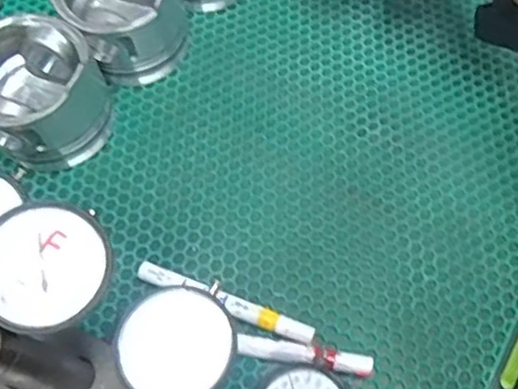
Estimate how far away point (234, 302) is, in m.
0.480
